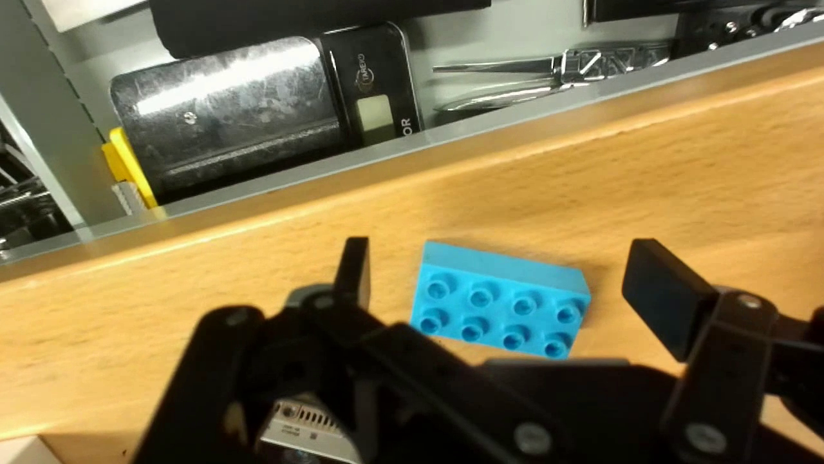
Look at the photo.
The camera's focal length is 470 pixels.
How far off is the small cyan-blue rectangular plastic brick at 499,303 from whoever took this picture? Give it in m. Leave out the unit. 0.191
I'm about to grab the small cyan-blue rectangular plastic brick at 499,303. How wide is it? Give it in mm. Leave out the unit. 38
